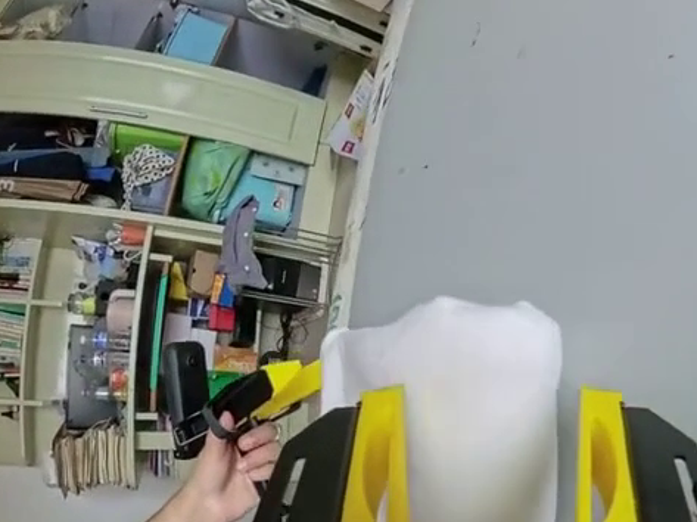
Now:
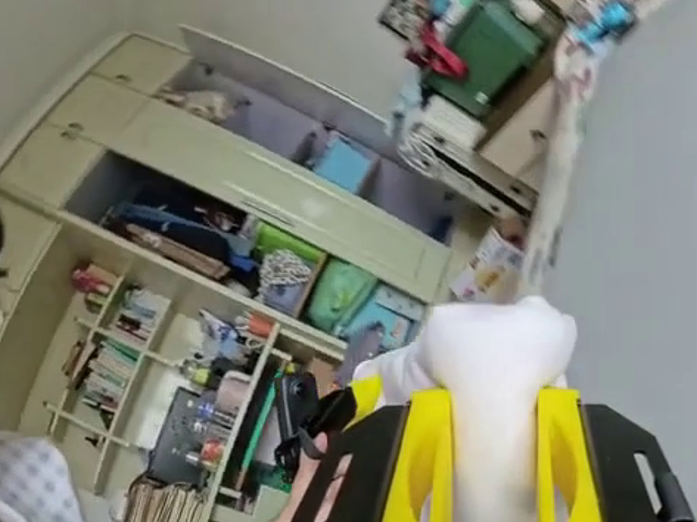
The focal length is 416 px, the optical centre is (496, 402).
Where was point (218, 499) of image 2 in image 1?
[137, 426]
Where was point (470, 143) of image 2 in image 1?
out of view
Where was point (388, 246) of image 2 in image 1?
[257, 113]
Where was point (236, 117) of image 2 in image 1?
[73, 24]
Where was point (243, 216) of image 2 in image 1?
[95, 123]
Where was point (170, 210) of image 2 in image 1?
[19, 146]
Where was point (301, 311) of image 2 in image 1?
[172, 205]
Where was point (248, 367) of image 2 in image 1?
[131, 282]
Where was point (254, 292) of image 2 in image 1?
[119, 201]
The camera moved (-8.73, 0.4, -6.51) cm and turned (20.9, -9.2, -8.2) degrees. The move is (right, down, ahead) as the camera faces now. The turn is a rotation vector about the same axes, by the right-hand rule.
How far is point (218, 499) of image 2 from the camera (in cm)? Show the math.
Match in image 1: (137, 426)
Lens distortion: too large to triangulate
Estimated depth: about 151.1 cm
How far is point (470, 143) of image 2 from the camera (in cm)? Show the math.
Match in image 1: out of view, so can't triangulate
Estimated depth: about 135.2 cm
